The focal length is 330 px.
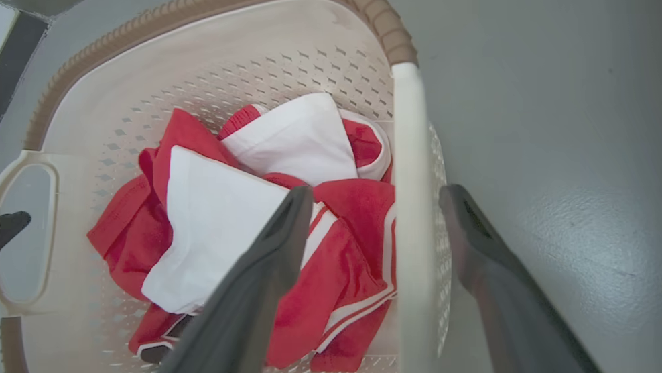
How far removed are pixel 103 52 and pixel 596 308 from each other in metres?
0.329

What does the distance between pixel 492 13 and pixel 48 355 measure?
38.4 cm

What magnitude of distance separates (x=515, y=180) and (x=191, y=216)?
8.86 inches

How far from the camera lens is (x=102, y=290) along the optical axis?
26.2cm

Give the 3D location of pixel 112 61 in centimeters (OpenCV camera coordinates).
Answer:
(-12.5, -7.2, 19.5)

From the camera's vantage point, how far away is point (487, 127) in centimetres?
22.7

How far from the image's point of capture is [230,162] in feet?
0.768

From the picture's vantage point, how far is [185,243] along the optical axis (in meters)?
0.241

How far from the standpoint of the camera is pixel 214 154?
0.758 feet

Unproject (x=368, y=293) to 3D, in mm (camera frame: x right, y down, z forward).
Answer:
(25, 67, 209)

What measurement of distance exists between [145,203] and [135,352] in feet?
0.344

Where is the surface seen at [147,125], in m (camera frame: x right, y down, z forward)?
(-0.131, -0.045, 0.248)

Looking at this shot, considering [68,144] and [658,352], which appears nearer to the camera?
[658,352]

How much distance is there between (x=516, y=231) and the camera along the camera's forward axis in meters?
0.215

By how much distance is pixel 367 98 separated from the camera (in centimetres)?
20.7

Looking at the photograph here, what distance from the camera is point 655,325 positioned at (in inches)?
6.76

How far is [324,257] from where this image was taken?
0.681 ft

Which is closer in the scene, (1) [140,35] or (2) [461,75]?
(1) [140,35]

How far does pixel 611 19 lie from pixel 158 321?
0.376 meters

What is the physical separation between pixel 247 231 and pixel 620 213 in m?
0.238
